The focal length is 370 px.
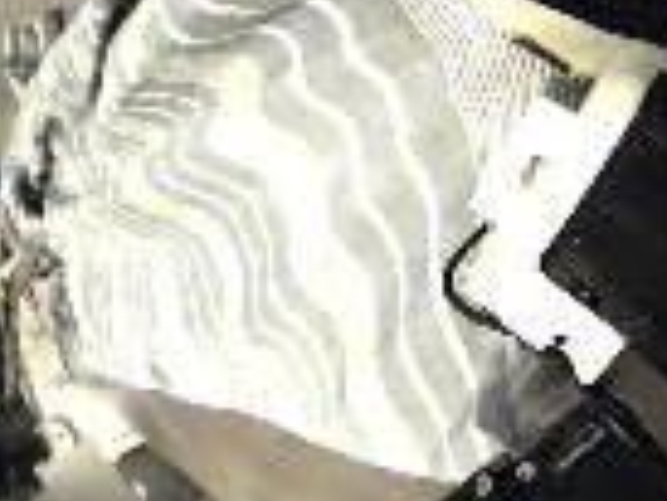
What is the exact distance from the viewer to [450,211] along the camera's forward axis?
102 millimetres

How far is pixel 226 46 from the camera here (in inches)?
4.97

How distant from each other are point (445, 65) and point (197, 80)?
0.104m

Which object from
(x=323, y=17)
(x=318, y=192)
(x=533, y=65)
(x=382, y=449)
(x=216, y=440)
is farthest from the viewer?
(x=216, y=440)

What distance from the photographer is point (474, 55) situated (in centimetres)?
8.3

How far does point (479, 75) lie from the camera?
0.084 metres

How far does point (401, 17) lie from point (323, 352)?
13.4 centimetres

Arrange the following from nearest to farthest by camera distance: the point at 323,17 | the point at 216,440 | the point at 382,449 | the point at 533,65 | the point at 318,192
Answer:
the point at 533,65
the point at 323,17
the point at 318,192
the point at 382,449
the point at 216,440

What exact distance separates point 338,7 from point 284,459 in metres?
0.267

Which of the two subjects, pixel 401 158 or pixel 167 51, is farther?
pixel 167 51

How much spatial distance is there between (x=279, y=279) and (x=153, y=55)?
11.0 centimetres

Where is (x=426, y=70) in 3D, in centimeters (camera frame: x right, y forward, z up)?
(2.4, 9.2, 4.9)

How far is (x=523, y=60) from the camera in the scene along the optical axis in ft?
0.248

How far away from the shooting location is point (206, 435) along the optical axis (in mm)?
333

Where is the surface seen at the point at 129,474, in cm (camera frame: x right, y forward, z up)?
(-95.6, 139.8, -100.3)

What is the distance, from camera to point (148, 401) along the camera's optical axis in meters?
0.435

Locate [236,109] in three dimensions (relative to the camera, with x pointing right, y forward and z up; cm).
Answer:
(-3.9, 14.1, 5.6)

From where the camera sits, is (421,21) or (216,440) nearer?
(421,21)

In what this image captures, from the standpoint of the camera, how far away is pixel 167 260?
8.23 inches

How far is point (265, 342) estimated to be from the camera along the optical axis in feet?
0.603

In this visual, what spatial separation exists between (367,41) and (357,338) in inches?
4.21

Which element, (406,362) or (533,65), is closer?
(533,65)

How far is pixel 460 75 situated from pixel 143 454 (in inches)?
74.34
